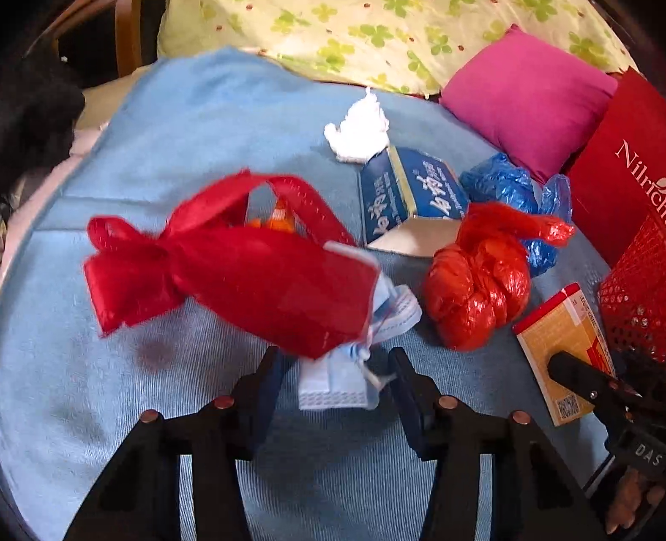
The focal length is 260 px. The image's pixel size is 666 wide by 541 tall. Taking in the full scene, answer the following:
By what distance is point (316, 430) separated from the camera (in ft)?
0.330

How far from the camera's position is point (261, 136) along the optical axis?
0.246m

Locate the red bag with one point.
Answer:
[630, 175]

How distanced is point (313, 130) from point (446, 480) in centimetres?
31.1

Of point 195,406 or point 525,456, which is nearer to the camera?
point 525,456

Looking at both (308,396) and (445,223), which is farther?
(445,223)

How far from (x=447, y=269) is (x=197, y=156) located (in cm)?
24.1

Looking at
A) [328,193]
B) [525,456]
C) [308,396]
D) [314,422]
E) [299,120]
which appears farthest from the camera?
[299,120]

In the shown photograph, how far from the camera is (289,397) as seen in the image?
10.8 centimetres

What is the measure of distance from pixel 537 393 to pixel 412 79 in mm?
781

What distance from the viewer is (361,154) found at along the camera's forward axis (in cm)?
21.7

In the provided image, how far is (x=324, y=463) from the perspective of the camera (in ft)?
0.300

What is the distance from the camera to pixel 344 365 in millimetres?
85

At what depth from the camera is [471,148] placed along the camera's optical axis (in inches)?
12.67

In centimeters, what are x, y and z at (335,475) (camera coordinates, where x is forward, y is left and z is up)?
(8.8, -0.1, -9.0)

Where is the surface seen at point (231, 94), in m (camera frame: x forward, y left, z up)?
(0.328, 0.163, 0.291)

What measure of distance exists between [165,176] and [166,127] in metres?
0.149

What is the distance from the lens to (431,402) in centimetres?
7.4
